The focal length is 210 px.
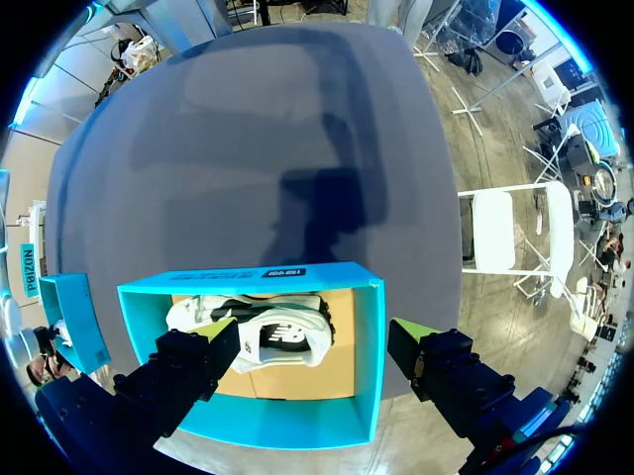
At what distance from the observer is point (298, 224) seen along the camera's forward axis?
34.5 cm

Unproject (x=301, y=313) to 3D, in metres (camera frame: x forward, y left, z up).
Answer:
(0.279, 0.019, -0.098)

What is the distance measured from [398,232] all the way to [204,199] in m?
0.356

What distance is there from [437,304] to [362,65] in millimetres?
541

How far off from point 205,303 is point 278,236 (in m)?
0.166

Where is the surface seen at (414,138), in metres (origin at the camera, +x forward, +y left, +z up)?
(0.345, -0.197, 0.208)

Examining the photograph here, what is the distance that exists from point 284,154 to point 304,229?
0.136 meters

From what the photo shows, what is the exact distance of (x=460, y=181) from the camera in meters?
1.130

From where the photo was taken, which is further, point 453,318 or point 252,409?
point 453,318

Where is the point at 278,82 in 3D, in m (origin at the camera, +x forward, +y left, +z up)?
(0.336, 0.075, 0.331)

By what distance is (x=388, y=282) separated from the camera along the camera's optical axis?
0.352 m

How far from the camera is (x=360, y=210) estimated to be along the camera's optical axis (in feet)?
1.138

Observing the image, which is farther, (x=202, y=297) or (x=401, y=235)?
(x=401, y=235)

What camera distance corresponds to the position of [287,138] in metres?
0.341

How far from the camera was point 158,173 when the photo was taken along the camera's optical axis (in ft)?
1.106

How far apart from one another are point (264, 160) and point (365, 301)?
28.1cm

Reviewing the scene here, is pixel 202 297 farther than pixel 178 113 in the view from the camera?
No

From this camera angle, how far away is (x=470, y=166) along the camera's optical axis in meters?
1.133

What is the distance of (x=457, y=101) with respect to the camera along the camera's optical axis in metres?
1.116

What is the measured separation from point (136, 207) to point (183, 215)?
15.5 centimetres

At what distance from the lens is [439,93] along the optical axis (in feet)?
3.631
